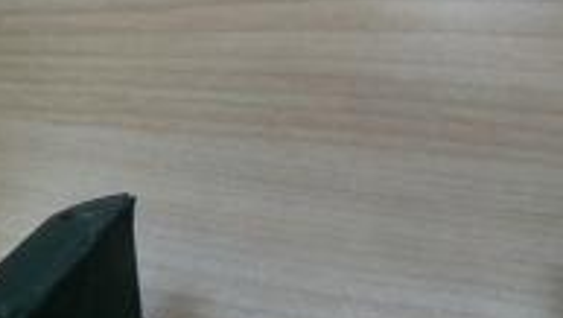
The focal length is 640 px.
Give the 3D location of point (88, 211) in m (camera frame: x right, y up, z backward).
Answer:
(-0.025, -0.007, -0.086)

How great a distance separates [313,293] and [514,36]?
0.073 metres

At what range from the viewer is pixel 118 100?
0.137 m

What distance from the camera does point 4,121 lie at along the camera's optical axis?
137 millimetres

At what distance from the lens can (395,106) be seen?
0.426 feet

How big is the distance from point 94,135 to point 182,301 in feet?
0.138

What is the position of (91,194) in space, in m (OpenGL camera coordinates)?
(-0.037, -0.007, -0.125)

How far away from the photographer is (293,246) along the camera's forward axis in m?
0.115

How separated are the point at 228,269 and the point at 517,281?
0.051 metres

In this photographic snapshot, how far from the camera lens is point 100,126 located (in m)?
0.134

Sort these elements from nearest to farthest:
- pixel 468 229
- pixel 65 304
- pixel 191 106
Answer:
pixel 65 304
pixel 468 229
pixel 191 106

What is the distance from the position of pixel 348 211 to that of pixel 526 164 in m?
0.036

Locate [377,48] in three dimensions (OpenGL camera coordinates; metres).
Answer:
(0.021, 0.024, -0.139)

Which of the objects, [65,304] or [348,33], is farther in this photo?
[348,33]

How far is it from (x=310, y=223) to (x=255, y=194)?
1.2 centimetres

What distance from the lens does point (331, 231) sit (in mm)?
116

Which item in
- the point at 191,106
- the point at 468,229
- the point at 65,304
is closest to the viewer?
the point at 65,304

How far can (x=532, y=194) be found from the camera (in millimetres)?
117

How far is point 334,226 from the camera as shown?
0.383ft

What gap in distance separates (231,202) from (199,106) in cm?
2.4

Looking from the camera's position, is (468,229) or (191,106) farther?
(191,106)

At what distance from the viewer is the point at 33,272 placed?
0.231 ft

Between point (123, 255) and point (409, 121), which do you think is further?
point (409, 121)
